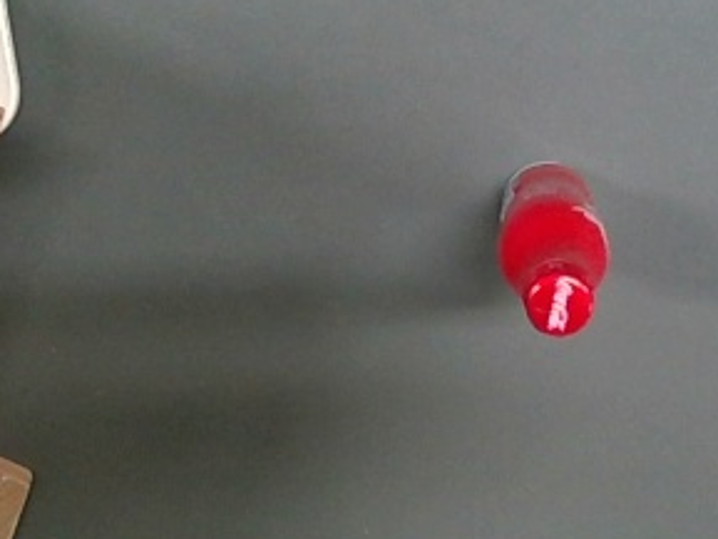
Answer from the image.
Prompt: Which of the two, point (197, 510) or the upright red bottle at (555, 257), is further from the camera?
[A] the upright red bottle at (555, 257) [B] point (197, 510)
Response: B

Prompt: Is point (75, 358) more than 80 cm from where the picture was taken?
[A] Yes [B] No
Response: B

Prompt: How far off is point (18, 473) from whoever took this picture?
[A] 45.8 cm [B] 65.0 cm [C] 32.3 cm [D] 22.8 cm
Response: B

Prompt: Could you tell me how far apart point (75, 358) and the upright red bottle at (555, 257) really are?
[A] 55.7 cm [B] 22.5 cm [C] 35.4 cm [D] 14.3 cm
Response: C

